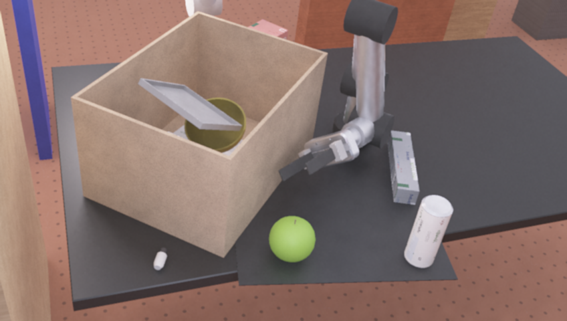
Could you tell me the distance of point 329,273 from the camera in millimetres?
1069

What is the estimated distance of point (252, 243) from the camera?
1105 mm

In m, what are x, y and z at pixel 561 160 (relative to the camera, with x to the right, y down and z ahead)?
(0.636, 0.001, 1.413)

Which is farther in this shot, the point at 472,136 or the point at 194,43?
the point at 472,136

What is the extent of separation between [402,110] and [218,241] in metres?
0.66

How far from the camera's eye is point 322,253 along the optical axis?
110.5cm

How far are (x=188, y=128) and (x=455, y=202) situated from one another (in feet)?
1.82

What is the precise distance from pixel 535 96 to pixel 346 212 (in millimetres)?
746

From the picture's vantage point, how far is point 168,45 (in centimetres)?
123.4

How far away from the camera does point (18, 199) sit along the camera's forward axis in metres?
1.26

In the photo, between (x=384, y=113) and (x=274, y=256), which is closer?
(x=274, y=256)

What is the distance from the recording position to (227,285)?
188.4 centimetres

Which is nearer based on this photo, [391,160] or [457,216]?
[457,216]

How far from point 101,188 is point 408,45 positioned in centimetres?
103.0

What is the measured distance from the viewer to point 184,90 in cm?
116.5

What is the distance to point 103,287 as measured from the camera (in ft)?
3.27

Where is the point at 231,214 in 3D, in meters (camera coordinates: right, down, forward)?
(-0.087, 0.090, 1.028)
